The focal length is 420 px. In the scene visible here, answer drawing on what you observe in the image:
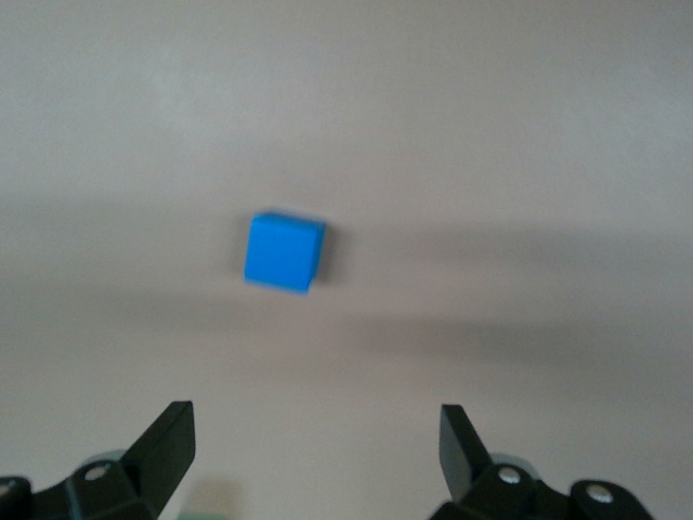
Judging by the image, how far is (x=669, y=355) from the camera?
14.16 inches

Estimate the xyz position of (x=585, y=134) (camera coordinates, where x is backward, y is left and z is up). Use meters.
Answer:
(-0.322, -0.183, 0.098)

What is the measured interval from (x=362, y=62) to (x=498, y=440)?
0.353m

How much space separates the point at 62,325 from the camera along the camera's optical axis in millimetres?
390

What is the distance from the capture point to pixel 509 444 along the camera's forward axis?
1.280 ft

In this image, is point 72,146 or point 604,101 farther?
point 72,146

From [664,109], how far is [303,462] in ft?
1.415

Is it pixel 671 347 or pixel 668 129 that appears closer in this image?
pixel 668 129

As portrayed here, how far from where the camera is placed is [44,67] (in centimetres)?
33.5

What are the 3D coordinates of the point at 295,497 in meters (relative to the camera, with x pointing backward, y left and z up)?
(-0.420, 0.055, -0.239)

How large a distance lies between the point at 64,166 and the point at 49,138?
25 millimetres

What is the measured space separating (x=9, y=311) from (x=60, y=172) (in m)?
0.147

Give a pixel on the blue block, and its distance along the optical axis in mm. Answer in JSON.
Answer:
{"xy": [284, 252], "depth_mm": 311}

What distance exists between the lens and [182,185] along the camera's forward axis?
1.152 feet

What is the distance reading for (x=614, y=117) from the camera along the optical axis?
0.317 meters

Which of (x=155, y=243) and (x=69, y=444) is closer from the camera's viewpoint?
(x=155, y=243)

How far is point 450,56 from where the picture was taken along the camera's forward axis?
12.38 inches

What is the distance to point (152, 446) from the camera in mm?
118
